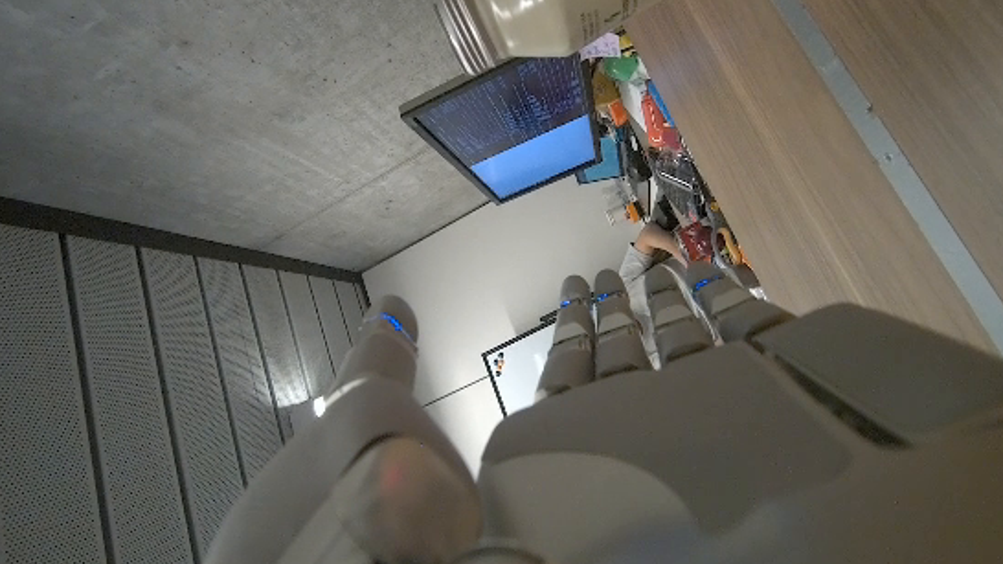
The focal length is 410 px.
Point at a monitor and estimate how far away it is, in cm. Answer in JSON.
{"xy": [506, 122], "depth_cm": 93.6}
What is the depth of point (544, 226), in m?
2.35
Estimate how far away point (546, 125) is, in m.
1.02
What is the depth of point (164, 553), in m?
1.16
